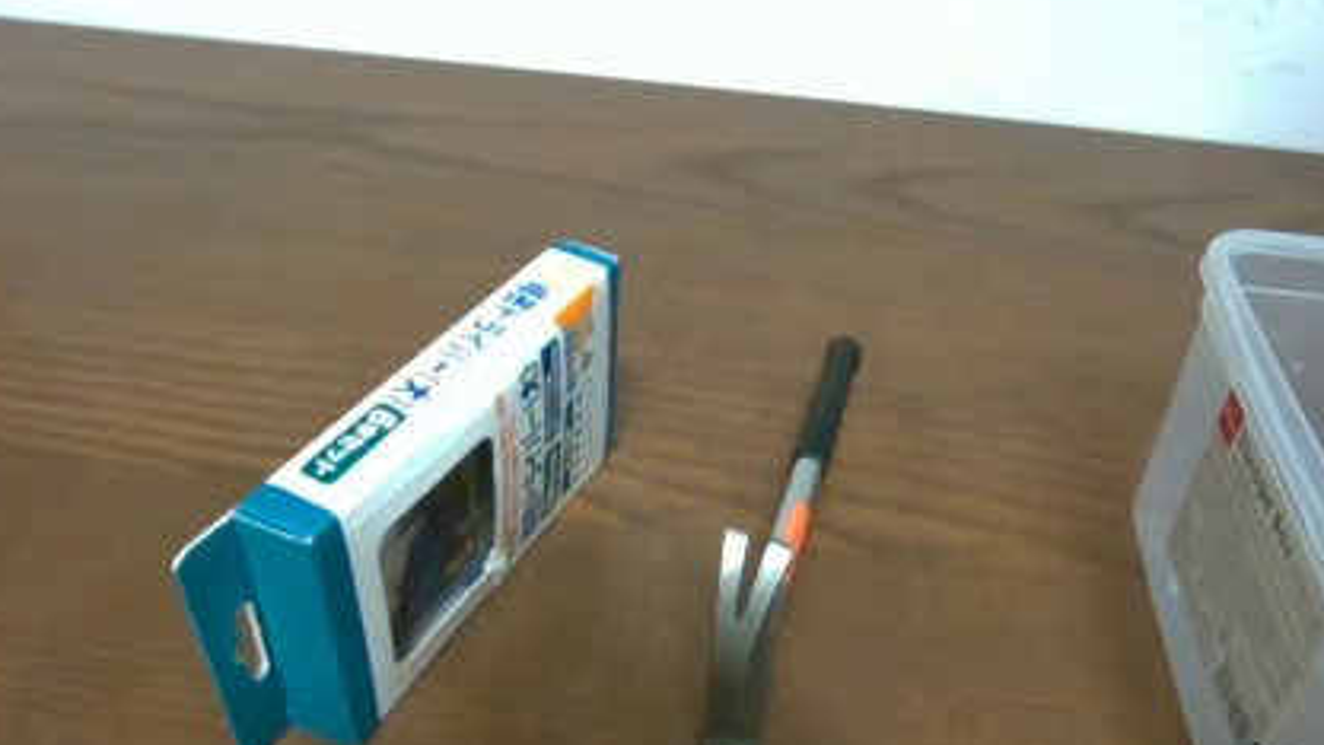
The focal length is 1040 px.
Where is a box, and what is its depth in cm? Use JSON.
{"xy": [335, 577], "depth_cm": 22.4}
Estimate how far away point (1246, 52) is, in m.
0.551
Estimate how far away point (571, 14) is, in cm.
57.7
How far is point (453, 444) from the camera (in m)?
0.248
